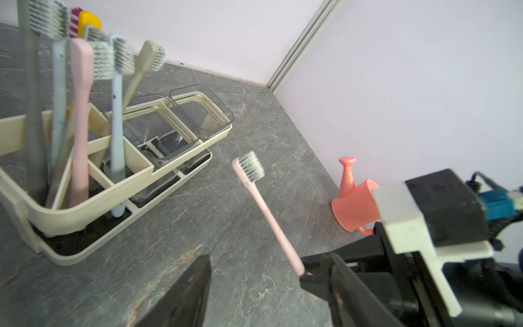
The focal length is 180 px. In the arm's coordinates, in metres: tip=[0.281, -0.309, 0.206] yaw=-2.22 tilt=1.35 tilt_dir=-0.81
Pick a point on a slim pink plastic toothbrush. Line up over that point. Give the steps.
Slim pink plastic toothbrush: at (91, 55)
Going straight down, the gripper lands at: (164, 322)
Gap right in the picture ≈ -0.118 m
Gap up in the picture ≈ 0.071 m
Picture right, in the arm's axes = (cos(yaw), sin(yaw)) = (cos(-2.22), sin(-2.22)) = (-0.605, -0.797)
Picture up, in the arm's axes = (-sin(yaw), cos(yaw)) = (0.797, -0.605)
Move = gap right × picture right + gap up × picture up = -0.118 × (-0.605, -0.797) + 0.071 × (0.797, -0.605) = (0.128, 0.051) m
New position = tip + move = (0.281, -0.309) + (0.128, 0.051) = (0.409, -0.258) m
Length of the move = √(0.128² + 0.051²) = 0.138 m
Already lined up (within 0.02 m)? 0.138 ≥ 0.02, so no
